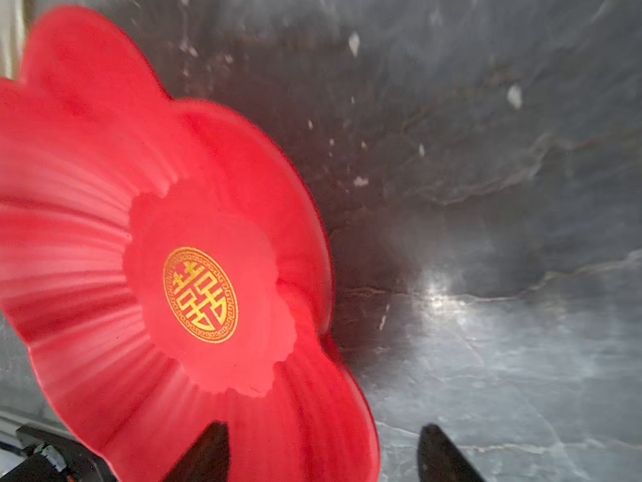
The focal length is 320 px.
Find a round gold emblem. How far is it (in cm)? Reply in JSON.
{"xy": [197, 285], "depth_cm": 19.7}
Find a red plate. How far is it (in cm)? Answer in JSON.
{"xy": [153, 241], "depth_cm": 20.3}
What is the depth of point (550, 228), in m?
0.112
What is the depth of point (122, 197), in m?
0.198
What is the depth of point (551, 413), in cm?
13.1
